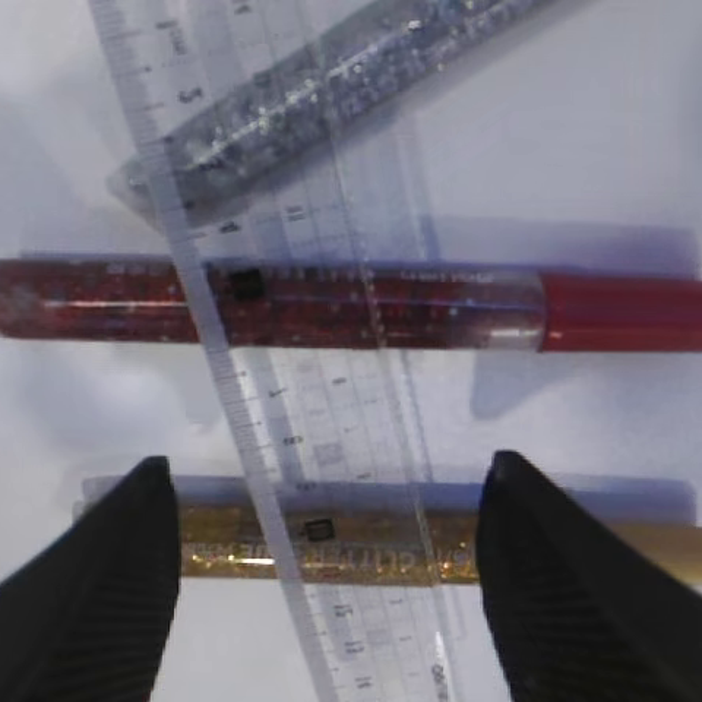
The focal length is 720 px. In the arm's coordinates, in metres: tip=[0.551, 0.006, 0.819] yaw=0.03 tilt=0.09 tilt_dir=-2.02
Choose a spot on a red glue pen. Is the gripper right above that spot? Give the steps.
Red glue pen: at (342, 304)
Spot straight below the gripper: (327, 410)
Error right in the picture ~ 0.003 m
Error up in the picture ~ 0.024 m
Picture right, in the arm's axes = (cos(yaw), sin(yaw)) = (cos(0.03), sin(0.03)) = (1.000, 0.030)
Picture up, in the arm's axes = (-sin(yaw), cos(yaw)) = (-0.030, 1.000)
Move = error right * picture right + error up * picture up = 0.003 * (1.000, 0.030) + 0.024 * (-0.030, 1.000) = (0.002, 0.024) m
New position = tip + move = (0.551, 0.006) + (0.002, 0.024) = (0.553, 0.030) m
Length of the move = sqrt(0.002**2 + 0.024**2) = 0.024 m
Lined up (within 0.02 m)? 0.024 >= 0.02, so no
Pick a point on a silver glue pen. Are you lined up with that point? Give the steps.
Silver glue pen: at (342, 82)
Spot straight below the gripper: (327, 410)
Error right in the picture ~ 0.003 m
Error up in the picture ~ 0.060 m
Picture right, in the arm's axes = (cos(yaw), sin(yaw)) = (cos(0.03), sin(0.03)) = (1.000, 0.030)
Picture up, in the arm's axes = (-sin(yaw), cos(yaw)) = (-0.030, 1.000)
Move = error right * picture right + error up * picture up = 0.003 * (1.000, 0.030) + 0.060 * (-0.030, 1.000) = (0.001, 0.060) m
New position = tip + move = (0.551, 0.006) + (0.001, 0.060) = (0.552, 0.066) m
Length of the move = sqrt(0.001**2 + 0.060**2) = 0.060 m
Lined up (within 0.02 m)? 0.060 >= 0.02, so no
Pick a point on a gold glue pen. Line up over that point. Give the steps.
Gold glue pen: at (445, 550)
Spot straight below the gripper: (327, 410)
Error right in the picture ~ 0.024 m
Error up in the picture ~ -0.028 m
Picture right, in the arm's axes = (cos(yaw), sin(yaw)) = (cos(0.03), sin(0.03)) = (1.000, 0.030)
Picture up, in the arm's axes = (-sin(yaw), cos(yaw)) = (-0.030, 1.000)
Move = error right * picture right + error up * picture up = 0.024 * (1.000, 0.030) + (-0.028) * (-0.030, 1.000) = (0.025, -0.027) m
New position = tip + move = (0.551, 0.006) + (0.025, -0.027) = (0.576, -0.021) m
Length of the move = sqrt(0.025**2 + (-0.027)**2) = 0.037 m
Lined up already (within 0.02 m)? 0.037 >= 0.02, so no
